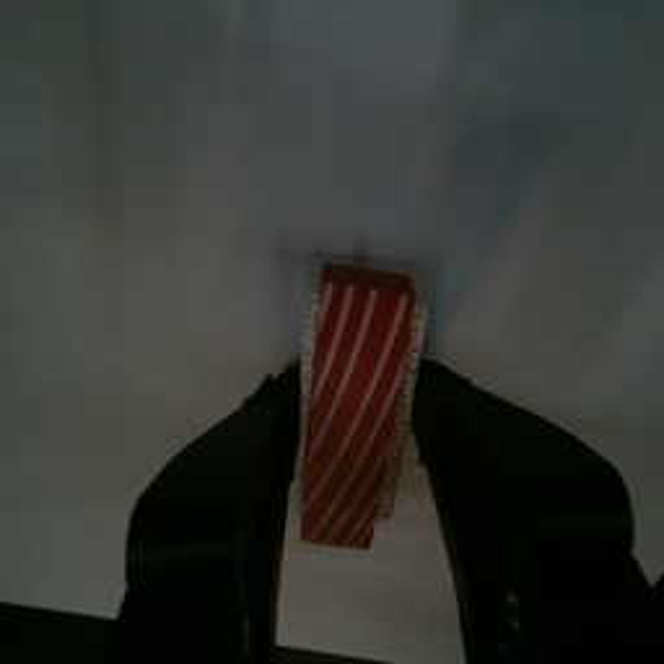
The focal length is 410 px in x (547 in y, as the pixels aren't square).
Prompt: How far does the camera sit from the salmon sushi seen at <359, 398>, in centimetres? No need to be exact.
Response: approx. 13 centimetres

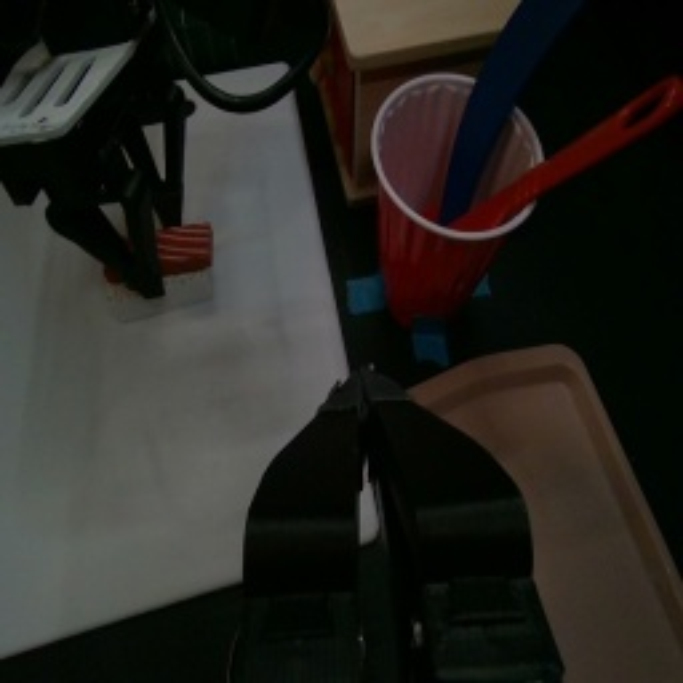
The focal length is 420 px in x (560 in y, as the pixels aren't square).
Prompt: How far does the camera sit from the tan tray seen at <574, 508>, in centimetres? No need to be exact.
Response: approx. 28 centimetres

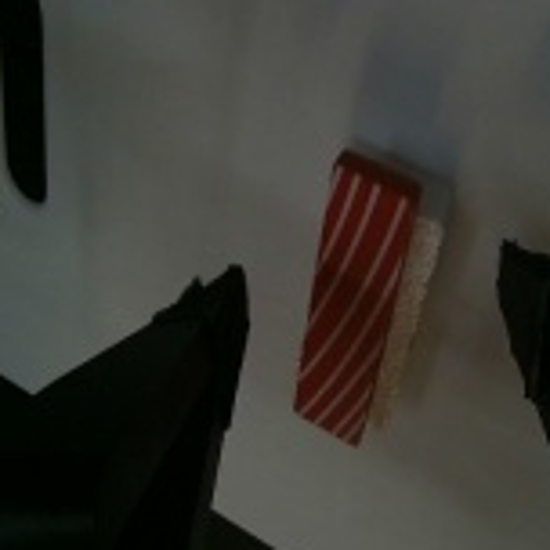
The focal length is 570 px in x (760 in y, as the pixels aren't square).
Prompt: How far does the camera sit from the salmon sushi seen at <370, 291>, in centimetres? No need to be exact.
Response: approx. 19 centimetres

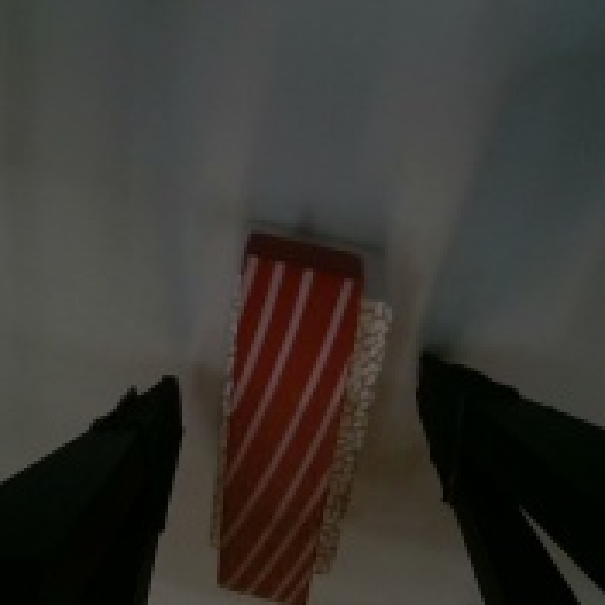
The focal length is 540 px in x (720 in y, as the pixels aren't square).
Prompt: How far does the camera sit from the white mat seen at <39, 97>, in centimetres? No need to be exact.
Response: approx. 15 centimetres

